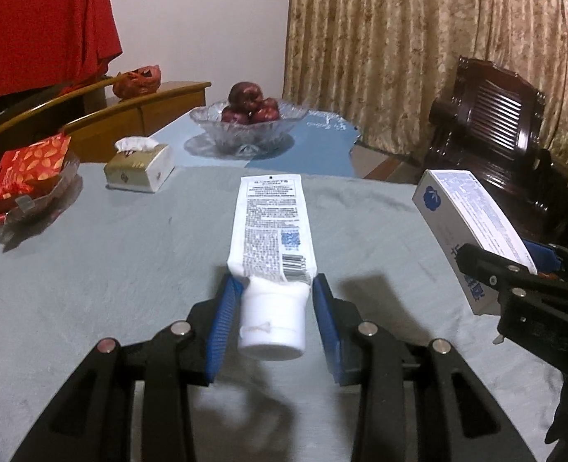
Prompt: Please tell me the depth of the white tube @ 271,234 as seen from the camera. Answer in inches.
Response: about 5.7 inches

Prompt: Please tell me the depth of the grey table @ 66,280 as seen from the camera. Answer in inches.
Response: about 9.5 inches

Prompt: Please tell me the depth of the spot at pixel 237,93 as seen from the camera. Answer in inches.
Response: about 19.1 inches

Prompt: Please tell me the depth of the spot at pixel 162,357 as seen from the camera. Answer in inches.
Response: about 2.4 inches

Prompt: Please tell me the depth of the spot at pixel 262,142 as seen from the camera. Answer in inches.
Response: about 20.2 inches

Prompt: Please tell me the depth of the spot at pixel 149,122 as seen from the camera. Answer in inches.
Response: about 39.7 inches

